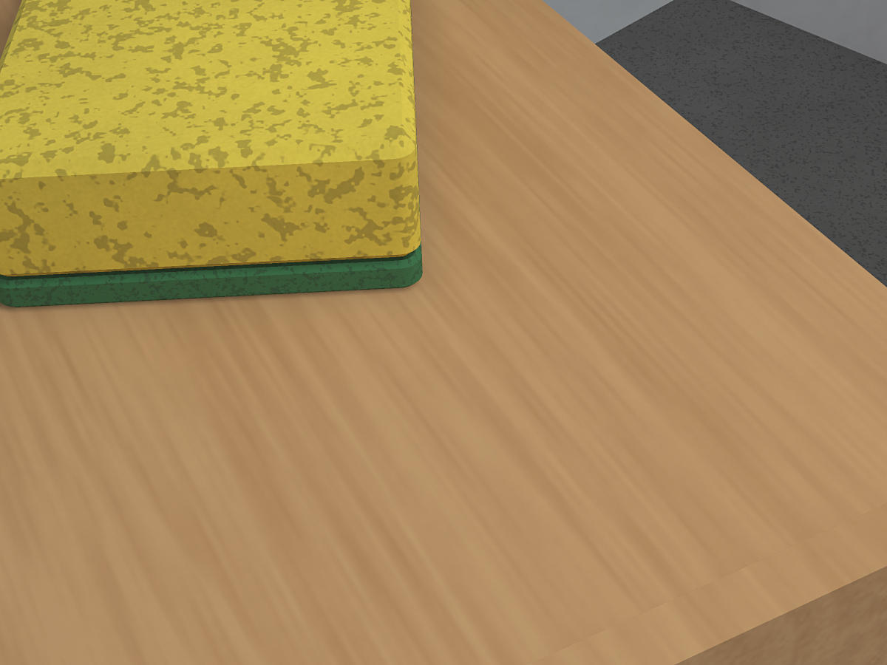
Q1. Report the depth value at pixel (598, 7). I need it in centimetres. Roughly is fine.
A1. About 267 cm.

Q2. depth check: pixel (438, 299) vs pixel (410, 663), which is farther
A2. Pixel (438, 299).

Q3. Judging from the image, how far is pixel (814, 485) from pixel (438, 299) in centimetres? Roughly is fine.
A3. About 7 cm.

